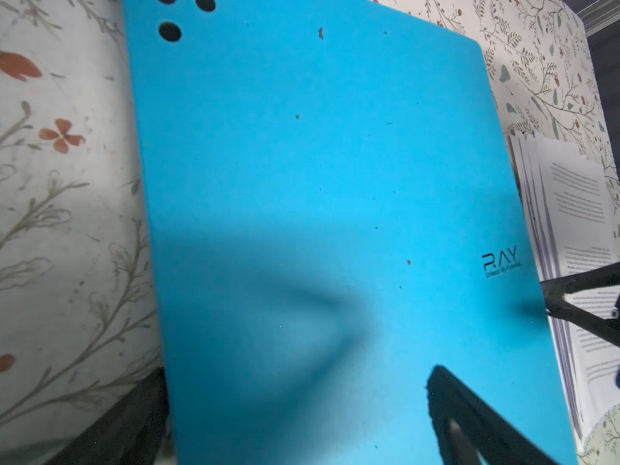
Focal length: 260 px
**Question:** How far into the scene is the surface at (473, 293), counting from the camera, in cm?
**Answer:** 15.7 cm, roughly.

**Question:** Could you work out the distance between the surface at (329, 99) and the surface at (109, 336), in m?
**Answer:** Best guess: 0.132 m.

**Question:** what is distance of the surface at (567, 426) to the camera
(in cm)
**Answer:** Around 18.1 cm.

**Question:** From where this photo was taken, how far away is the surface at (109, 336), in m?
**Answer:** Roughly 0.093 m.

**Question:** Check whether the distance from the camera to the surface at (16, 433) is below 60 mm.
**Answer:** no

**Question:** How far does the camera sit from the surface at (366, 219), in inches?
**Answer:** Roughly 5.0 in from the viewpoint.

